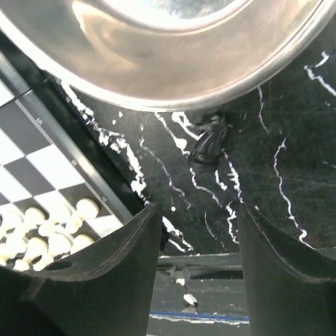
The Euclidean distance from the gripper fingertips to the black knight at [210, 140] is 0.038 meters.
